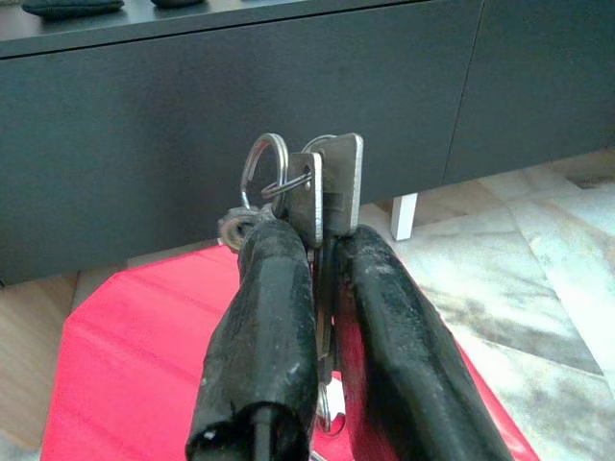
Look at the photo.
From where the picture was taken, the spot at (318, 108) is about 55 centimetres away.
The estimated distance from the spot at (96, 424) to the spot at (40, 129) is 40 centimetres.
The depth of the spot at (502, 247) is 91 centimetres.
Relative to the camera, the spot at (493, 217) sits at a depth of 98 centimetres.
